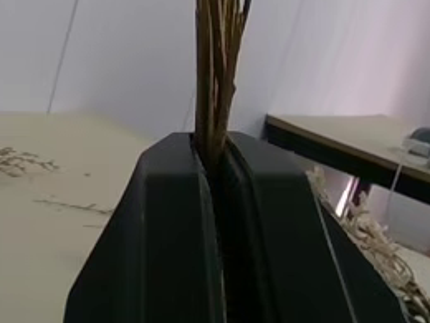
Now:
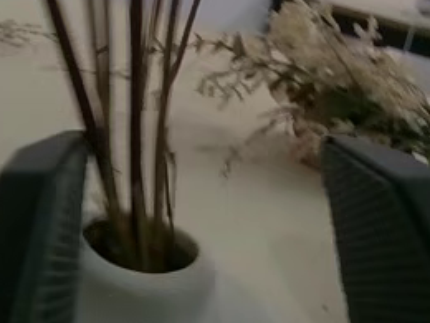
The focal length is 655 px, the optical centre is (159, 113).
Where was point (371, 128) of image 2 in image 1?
hidden
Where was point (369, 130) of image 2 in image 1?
hidden
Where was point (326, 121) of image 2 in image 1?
hidden
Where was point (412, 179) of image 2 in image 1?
on the gripper
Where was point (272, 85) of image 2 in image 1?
hidden
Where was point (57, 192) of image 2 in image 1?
on the gripper
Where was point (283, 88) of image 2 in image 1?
hidden
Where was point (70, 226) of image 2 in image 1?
on the gripper
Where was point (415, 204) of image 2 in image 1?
on the gripper
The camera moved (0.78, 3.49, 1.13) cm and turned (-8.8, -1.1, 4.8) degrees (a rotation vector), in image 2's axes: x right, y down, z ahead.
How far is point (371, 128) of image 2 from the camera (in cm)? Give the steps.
Match in image 1: hidden, so can't triangulate
Depth ≈ 40.3 cm
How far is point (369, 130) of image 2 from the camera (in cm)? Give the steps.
Match in image 1: hidden, so can't triangulate
Depth ≈ 40.4 cm
